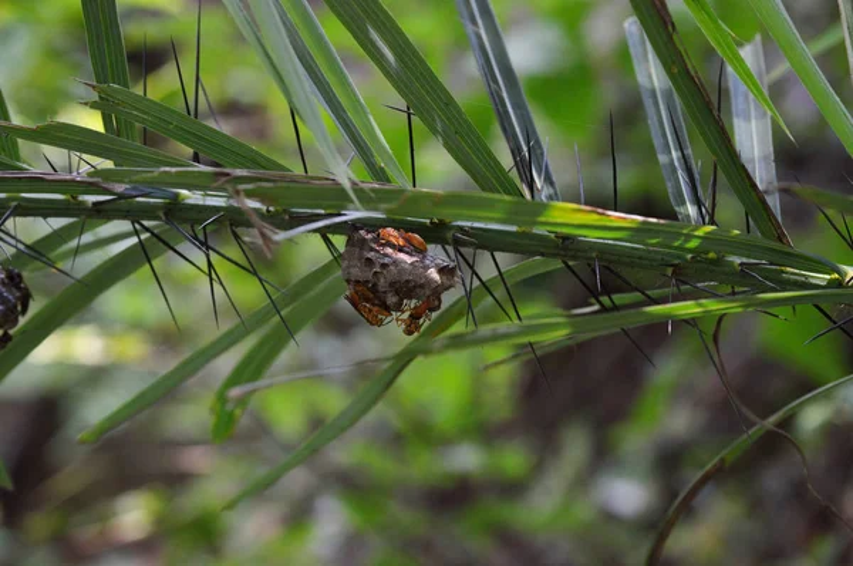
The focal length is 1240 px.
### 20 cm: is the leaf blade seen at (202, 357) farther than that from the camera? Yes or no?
yes

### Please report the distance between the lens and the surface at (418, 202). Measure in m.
approx. 0.388 m

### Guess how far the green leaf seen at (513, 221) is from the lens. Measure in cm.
approx. 39.8 cm

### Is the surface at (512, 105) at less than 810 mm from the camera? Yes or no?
yes

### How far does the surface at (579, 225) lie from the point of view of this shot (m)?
approx. 0.400 m

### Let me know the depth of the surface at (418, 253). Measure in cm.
approx. 44.2 cm

